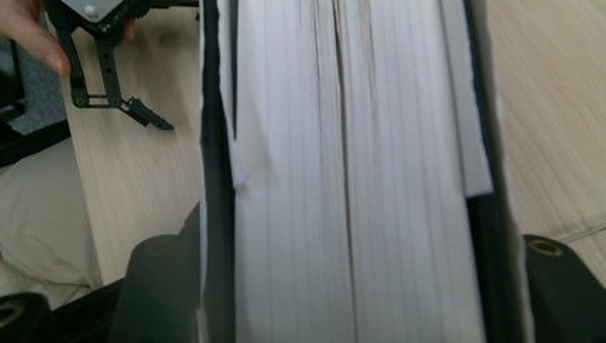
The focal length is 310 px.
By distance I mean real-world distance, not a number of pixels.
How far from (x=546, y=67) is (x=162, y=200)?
350 mm

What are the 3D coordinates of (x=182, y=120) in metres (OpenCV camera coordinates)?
(-0.110, -0.046, 0.283)

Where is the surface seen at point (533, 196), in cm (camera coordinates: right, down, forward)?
(18.2, 2.0, 24.2)

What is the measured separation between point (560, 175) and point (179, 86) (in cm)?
33.5

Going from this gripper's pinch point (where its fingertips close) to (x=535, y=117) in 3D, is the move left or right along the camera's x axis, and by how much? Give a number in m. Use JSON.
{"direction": "right", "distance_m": 0.185}

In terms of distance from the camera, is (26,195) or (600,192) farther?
(26,195)

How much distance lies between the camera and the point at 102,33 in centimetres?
22.2

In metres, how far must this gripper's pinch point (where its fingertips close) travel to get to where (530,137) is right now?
0.230

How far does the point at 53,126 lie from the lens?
462 millimetres

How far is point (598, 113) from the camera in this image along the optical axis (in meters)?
0.253

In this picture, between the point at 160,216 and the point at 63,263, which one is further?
the point at 63,263

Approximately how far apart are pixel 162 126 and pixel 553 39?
347mm

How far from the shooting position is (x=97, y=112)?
0.289 meters

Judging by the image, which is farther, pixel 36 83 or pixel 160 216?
pixel 36 83

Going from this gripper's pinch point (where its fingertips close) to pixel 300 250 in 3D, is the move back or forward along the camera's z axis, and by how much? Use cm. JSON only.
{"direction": "back", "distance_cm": 5.1}

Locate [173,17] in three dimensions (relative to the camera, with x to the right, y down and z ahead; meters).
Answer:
(-0.128, -0.152, 0.307)

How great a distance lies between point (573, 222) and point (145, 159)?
1.160 ft

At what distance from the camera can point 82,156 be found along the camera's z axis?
28.1 cm

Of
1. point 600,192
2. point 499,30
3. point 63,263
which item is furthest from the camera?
point 63,263

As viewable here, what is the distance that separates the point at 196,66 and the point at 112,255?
7.23 inches

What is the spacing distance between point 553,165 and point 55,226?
18.97 inches

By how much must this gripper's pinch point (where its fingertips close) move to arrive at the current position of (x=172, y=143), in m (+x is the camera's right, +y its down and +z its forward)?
(-0.125, -0.031, 0.165)

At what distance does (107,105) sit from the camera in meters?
0.243

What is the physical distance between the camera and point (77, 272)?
1.142 feet

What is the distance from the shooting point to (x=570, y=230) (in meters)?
0.235

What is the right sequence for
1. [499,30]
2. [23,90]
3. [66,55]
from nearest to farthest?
[66,55]
[499,30]
[23,90]

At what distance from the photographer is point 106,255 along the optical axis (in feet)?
0.852
